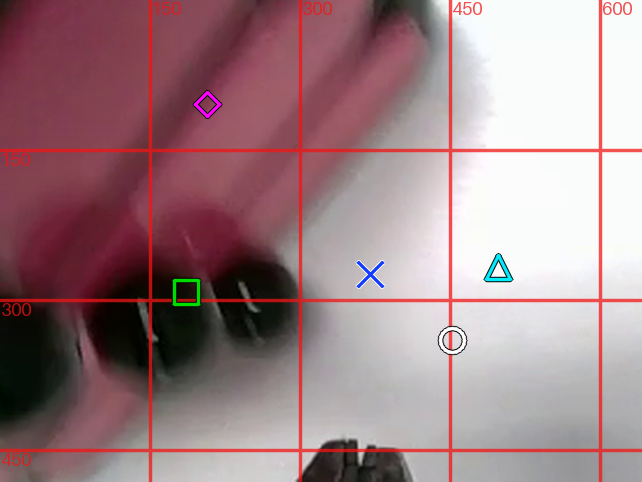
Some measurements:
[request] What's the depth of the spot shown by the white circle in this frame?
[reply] Its depth is about 283 mm.
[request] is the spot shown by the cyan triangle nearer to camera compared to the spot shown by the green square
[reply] No
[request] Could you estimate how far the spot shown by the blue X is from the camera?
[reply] That's 291 mm.
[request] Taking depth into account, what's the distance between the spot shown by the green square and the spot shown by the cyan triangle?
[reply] They're about 113 mm apart.
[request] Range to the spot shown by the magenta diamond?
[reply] Estimated at 178 mm.
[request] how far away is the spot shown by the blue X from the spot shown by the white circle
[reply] Around 34 mm, point to point.
